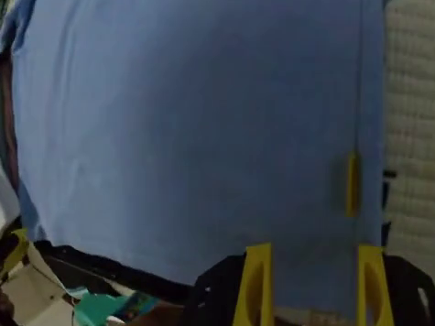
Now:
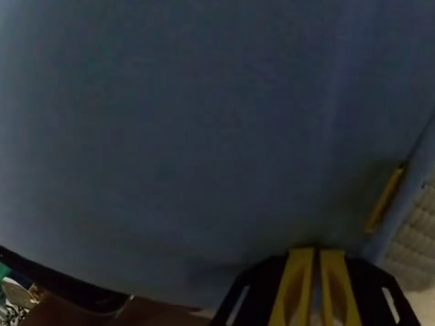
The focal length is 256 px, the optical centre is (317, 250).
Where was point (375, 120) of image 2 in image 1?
[337, 140]
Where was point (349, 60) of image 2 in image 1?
[309, 111]
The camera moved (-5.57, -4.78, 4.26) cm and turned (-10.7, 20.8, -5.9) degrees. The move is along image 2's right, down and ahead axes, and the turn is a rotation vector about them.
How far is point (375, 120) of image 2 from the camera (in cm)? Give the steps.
In image 1: (337, 140)
Lens distortion: too large to triangulate
Estimated depth ≈ 9.4 cm
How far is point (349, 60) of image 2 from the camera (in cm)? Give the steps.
In image 1: (309, 111)
Lens distortion: too large to triangulate
Estimated depth ≈ 7.8 cm
